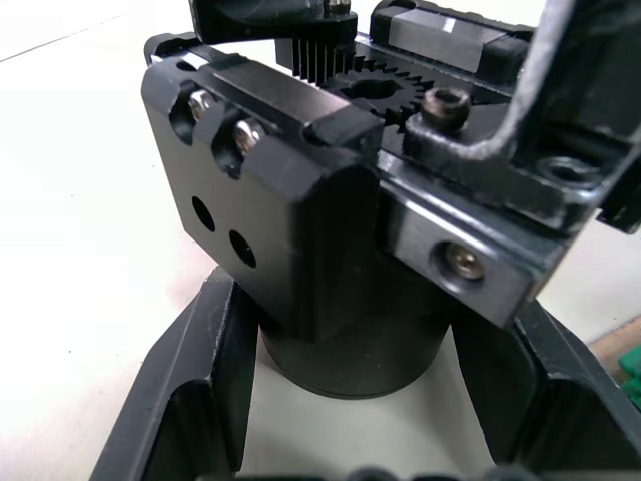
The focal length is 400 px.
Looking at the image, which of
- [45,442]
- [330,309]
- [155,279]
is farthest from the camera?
[155,279]

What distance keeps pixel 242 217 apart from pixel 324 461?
5.8 cm

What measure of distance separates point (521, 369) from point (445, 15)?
0.202ft

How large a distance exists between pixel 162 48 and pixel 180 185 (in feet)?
0.080

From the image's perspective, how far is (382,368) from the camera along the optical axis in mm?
78

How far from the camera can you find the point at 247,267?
5.9 cm

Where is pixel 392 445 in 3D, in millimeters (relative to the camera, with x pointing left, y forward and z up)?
(-15, 83, -44)

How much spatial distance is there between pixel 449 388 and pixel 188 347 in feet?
0.200

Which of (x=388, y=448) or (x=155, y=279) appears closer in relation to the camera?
(x=388, y=448)

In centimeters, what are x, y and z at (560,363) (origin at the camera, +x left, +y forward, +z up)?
(-3.6, 5.8, -1.9)

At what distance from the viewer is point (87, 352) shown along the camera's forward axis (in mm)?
95

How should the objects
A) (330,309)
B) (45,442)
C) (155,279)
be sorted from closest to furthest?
(330,309), (45,442), (155,279)

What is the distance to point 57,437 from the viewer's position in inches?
3.25

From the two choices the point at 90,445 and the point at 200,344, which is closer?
the point at 200,344

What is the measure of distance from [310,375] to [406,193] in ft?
0.151

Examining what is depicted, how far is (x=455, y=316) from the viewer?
82mm

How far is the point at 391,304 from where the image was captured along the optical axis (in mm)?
62

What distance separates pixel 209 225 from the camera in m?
0.062

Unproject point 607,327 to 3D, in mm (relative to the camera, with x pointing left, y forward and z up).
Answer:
(-73, 98, -23)

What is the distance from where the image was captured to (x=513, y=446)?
0.211 ft

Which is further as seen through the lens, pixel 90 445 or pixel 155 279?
pixel 155 279

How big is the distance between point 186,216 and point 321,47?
0.125 feet

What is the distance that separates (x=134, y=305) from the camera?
103 mm
